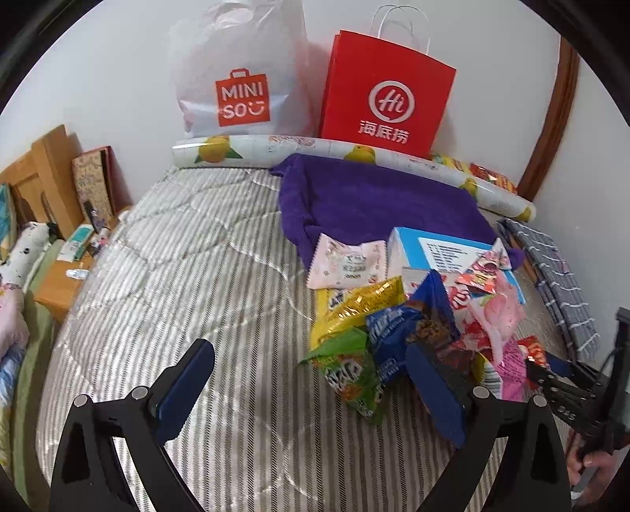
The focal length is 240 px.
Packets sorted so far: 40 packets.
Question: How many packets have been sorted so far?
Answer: 40 packets.

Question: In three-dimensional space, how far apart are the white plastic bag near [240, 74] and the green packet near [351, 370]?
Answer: 0.420 meters.

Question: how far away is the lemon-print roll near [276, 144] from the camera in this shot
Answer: 0.352 meters.

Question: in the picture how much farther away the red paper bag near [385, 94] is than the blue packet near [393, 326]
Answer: 0.187 meters.

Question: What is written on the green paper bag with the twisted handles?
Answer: The paper bag with handles is red, not green, and it has a white "Hi" logo in a circle with Chinese characters below.

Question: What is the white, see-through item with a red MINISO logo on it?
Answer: A plastic shopping bag.

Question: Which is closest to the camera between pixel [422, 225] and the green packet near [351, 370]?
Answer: The green packet near [351, 370].

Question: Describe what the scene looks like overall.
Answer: A striped, quilted mattress holds a pile of colourful snack packets, a blue-and-white box and a purple cloth. Behind them are a roll printed with yellow fruit and two shopping bags against a pale wall. Black gripper jaws reach in from the bottom, and a small wooden table stands to the left.

